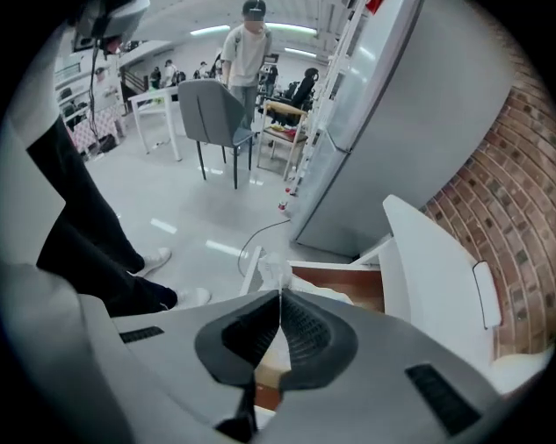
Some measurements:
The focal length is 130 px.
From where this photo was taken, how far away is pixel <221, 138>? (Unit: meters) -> 0.819 m
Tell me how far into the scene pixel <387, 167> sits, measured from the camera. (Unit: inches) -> 17.6 in
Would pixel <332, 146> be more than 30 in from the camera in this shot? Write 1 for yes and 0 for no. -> 0
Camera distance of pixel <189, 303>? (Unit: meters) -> 0.676 m
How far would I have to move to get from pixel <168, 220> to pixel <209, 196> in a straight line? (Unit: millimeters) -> 428 mm
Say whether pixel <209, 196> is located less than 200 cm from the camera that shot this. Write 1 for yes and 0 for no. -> 1
